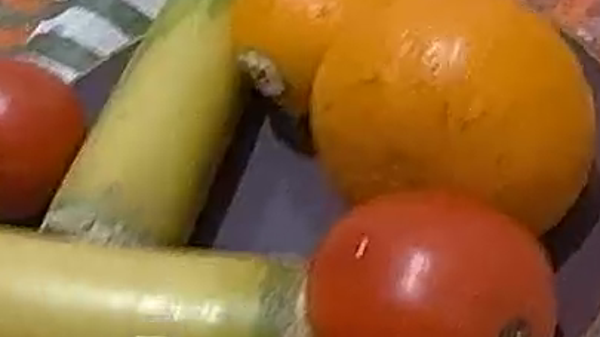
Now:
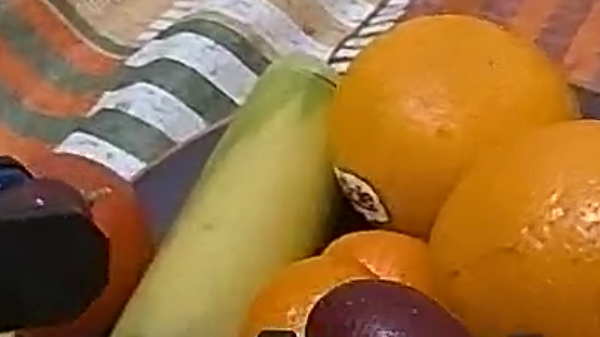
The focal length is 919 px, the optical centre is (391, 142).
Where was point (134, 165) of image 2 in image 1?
[68, 75]
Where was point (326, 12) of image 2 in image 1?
out of view
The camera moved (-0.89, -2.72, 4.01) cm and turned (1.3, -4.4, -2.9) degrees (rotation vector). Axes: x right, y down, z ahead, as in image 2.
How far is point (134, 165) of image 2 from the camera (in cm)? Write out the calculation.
Match in image 1: (68, 75)
Lens distortion: too large to triangulate
Estimated depth ≈ 27.0 cm
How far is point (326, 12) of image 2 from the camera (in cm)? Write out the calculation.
Match in image 1: out of view, so can't triangulate
Estimated depth ≈ 31.4 cm
